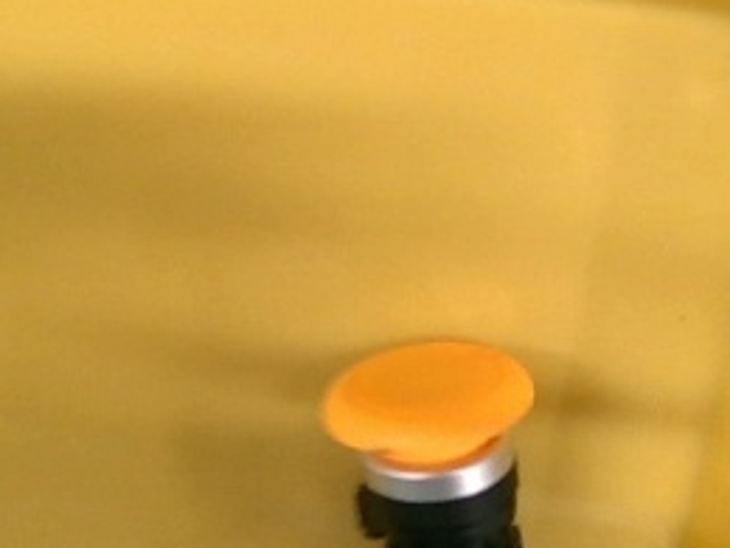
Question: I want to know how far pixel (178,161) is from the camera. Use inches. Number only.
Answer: 8.5

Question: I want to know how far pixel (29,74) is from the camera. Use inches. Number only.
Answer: 8.3

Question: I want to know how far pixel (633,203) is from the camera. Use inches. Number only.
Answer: 8.5

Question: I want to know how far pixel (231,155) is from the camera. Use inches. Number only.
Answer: 8.5

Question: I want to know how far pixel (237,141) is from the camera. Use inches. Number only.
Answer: 8.4

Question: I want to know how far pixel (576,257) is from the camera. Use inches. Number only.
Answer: 8.6

